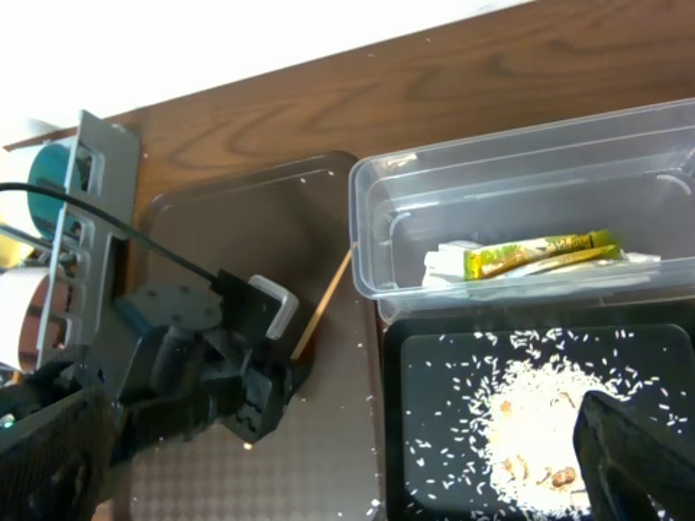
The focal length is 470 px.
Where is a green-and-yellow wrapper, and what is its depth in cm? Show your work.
Pixel: (491, 261)
Opposite edges: (464, 265), (613, 241)
Apparent span = √((613 − 464)² + (265 − 241)²) = 151 px
True span ≈ 12.7 cm
Depth = focal length × true span / apparent span = 470 × 12.7 / 151 = 39.5 cm
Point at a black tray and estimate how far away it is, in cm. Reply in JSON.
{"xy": [681, 327], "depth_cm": 39.3}
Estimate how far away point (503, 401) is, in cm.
41.7
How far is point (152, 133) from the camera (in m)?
0.669
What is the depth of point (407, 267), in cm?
48.1
